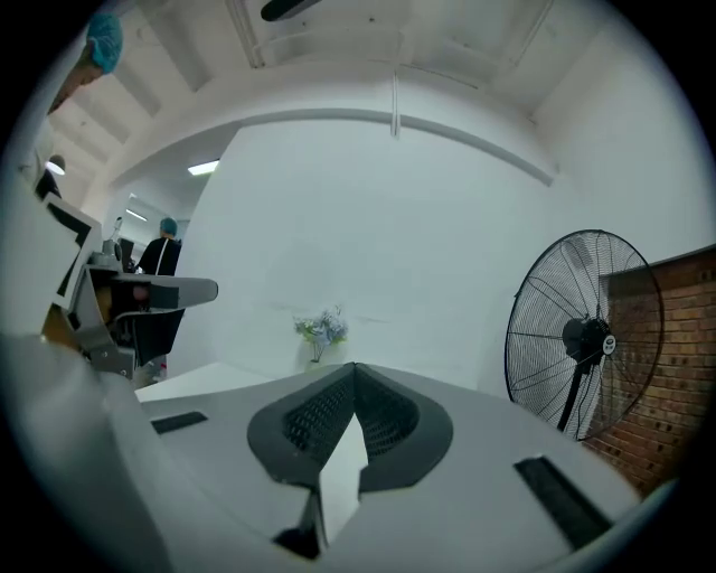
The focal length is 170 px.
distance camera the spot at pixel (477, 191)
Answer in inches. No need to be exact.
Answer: 28 inches
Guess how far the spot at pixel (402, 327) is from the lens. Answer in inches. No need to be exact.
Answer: 24 inches
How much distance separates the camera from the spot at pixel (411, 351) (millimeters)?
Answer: 584 millimeters
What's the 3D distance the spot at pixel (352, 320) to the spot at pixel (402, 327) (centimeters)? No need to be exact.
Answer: 18 centimeters
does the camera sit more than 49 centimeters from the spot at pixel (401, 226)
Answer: yep
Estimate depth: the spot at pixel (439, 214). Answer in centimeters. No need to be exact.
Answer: 67 centimeters
